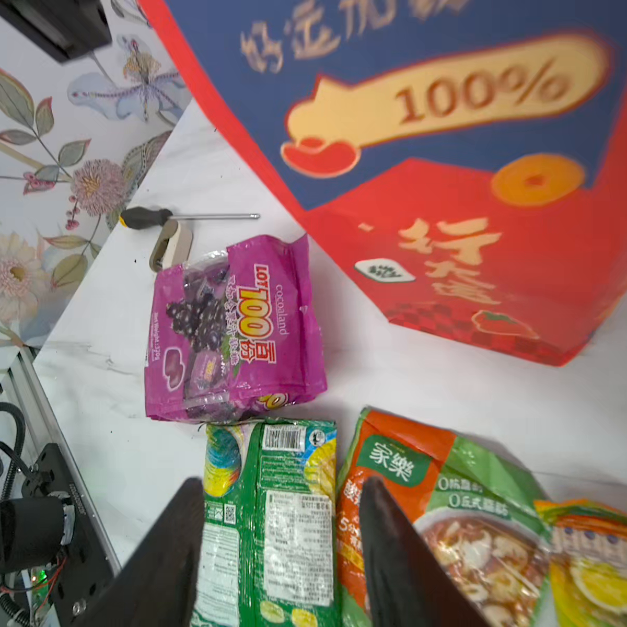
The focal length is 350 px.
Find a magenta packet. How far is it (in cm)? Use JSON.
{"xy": [233, 360], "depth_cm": 27.6}
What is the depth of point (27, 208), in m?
0.532
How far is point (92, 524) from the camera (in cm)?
37.4
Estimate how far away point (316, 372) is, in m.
0.268
